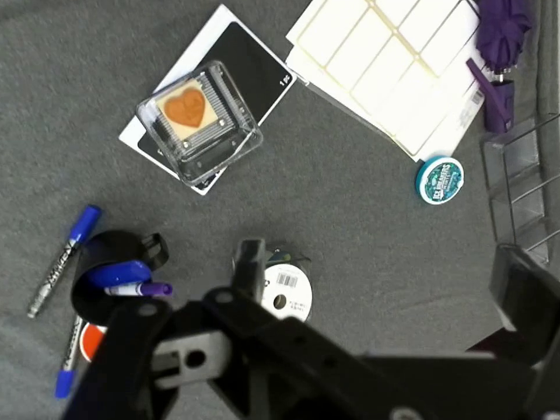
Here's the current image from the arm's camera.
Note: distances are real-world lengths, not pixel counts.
The distance of the spot at 487,20 from the spot at 406,216 is about 30.9 centimetres.
The disc seen at 294,282 has a depth from the camera of 56.5 centimetres.
The spot at 377,229 lies at a distance from the disc seen at 294,282 of about 19.7 centimetres.
Between the spot at 92,215 and the spot at 557,94, the more distant from the lens is the spot at 557,94.
In the comparison between the spot at 487,20 and the spot at 406,216, the closer to the camera is the spot at 487,20.
Looking through the camera, the spot at 377,229 is about 68.8 centimetres away.
